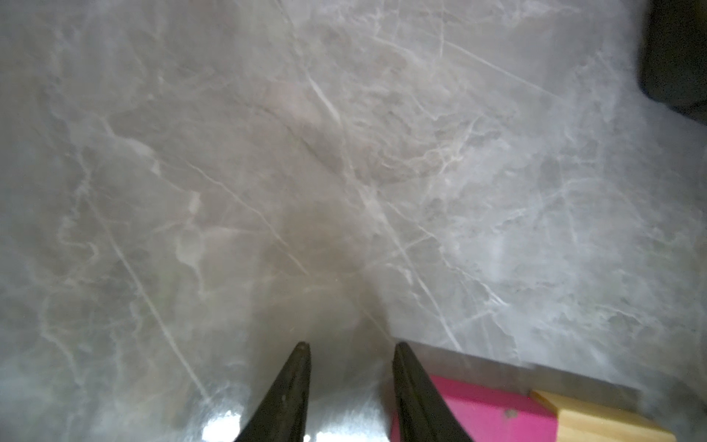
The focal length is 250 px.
what's the in-plane offset to the magenta block from the tool tip's line
A) 58 millimetres left, then 21 millimetres down
B) 58 millimetres right, then 21 millimetres up
C) 58 millimetres left, then 21 millimetres up
D) 58 millimetres right, then 21 millimetres down
-> D)
